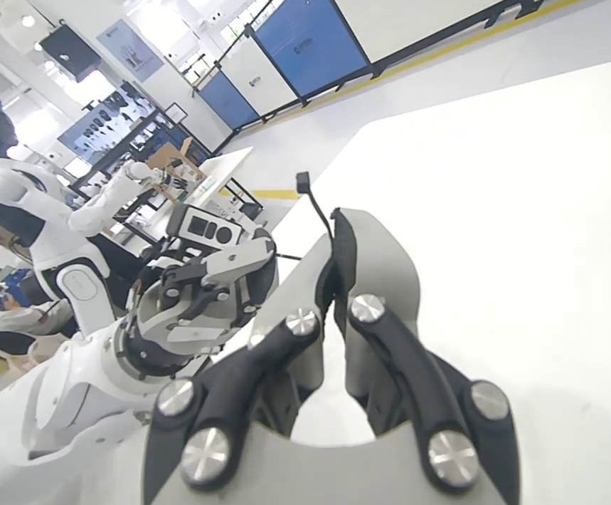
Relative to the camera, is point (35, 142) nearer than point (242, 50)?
no
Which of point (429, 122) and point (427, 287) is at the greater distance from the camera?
point (429, 122)
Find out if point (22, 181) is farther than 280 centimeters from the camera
no
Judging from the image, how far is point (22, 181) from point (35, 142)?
425 centimeters
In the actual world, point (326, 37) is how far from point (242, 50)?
132 centimeters
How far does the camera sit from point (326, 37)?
283 centimeters
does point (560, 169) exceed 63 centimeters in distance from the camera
no
